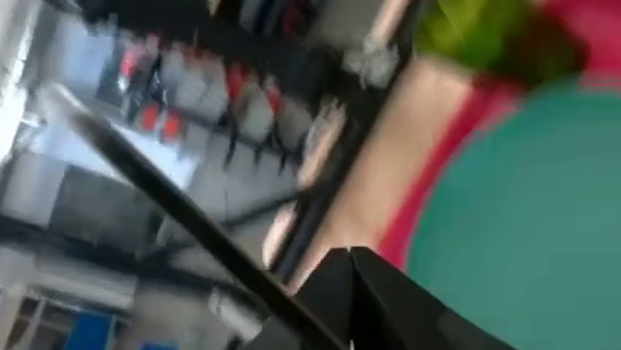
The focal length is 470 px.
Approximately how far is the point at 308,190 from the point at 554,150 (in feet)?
1.27

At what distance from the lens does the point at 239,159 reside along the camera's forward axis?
9.054 ft

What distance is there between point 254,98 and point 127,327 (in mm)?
2392

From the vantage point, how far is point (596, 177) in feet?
1.04

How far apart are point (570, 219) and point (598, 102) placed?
79mm

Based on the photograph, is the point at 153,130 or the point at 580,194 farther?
the point at 153,130

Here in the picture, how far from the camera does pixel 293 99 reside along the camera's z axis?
24.89 inches

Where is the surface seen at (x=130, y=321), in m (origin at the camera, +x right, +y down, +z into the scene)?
(-1.534, 1.247, 3.919)

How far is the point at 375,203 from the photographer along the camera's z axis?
589 mm

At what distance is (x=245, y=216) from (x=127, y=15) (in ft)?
1.02

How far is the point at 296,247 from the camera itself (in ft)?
2.36

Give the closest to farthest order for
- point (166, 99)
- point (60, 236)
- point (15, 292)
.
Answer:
point (60, 236), point (166, 99), point (15, 292)

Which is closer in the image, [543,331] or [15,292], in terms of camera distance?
[543,331]

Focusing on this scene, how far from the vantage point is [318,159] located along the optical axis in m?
0.77

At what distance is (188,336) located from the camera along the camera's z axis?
13.082ft

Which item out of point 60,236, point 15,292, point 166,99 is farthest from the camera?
point 15,292

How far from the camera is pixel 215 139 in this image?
8.726ft

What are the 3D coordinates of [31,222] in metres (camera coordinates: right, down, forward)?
(-0.379, 0.064, 0.622)

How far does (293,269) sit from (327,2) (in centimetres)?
355.6

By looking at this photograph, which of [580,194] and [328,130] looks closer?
[580,194]

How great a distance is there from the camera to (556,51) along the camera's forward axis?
367mm

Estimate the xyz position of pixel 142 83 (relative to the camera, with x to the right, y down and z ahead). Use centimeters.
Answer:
(-89.1, -48.0, 246.3)
